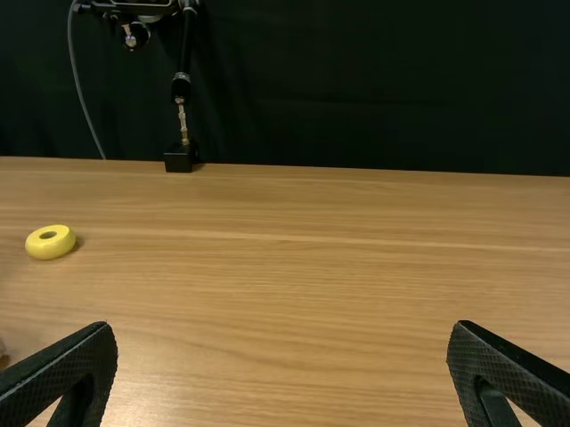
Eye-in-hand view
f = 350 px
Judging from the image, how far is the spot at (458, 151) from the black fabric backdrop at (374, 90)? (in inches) approx 8.0 inches
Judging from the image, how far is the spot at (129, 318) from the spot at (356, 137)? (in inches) approx 20.6 inches
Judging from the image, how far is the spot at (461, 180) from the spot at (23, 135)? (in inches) approx 34.8 inches
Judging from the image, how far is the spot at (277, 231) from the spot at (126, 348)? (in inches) approx 8.5 inches
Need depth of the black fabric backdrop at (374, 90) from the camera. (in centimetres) Depth: 62.9 centimetres.
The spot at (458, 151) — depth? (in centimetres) 66.0 centimetres from the camera.
